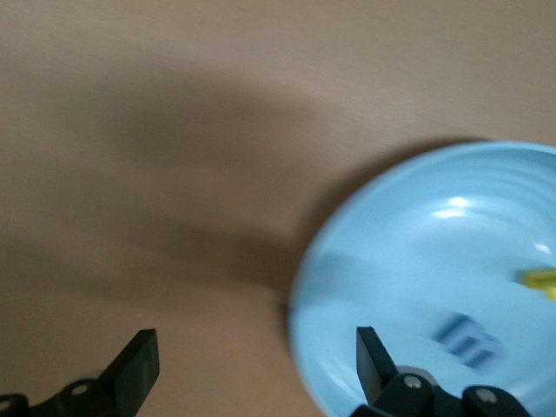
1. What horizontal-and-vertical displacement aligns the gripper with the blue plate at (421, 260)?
9.3 centimeters to the right, 2.7 centimeters up
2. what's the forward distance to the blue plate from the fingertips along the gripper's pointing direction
about 3.1 centimeters
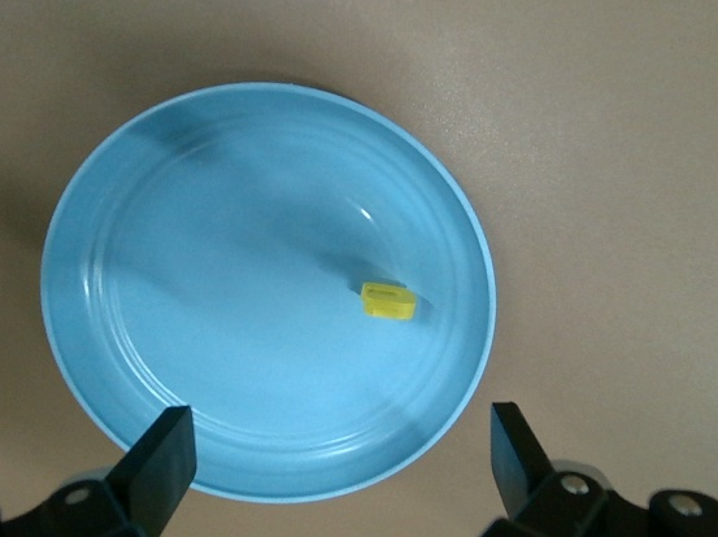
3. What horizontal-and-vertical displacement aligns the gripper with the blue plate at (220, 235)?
6.0 centimeters to the left, 4.8 centimeters up
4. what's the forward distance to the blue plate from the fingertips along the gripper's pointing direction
about 7.1 centimeters
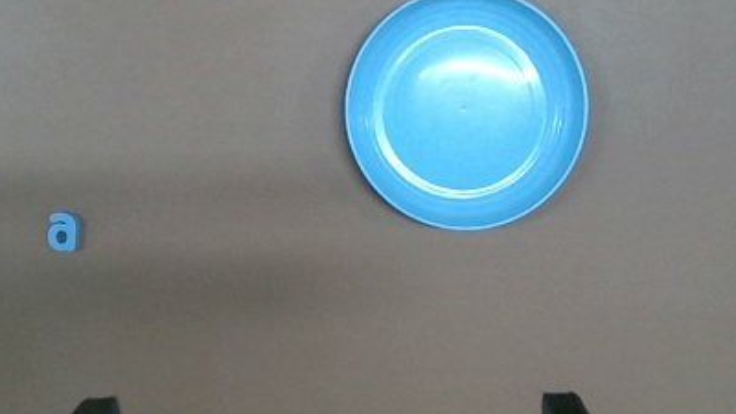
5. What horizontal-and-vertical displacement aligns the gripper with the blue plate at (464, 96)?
8.4 centimeters to the right, 5.1 centimeters up
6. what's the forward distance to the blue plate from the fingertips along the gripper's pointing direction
about 43.8 centimeters
